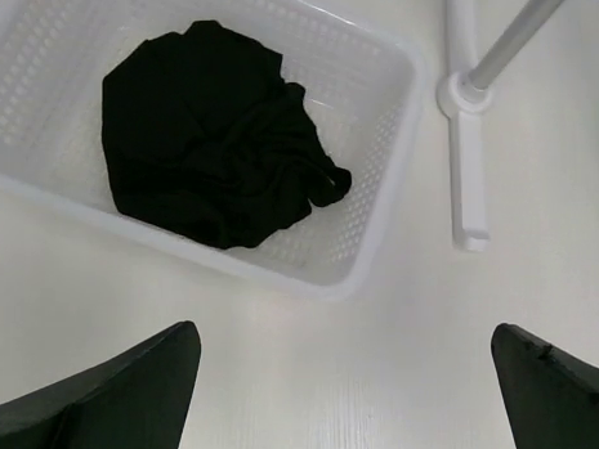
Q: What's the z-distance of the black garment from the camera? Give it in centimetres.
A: 45.3 centimetres
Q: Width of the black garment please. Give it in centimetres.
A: 20.6 centimetres
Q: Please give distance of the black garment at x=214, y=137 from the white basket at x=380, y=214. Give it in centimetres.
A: 16.9 centimetres
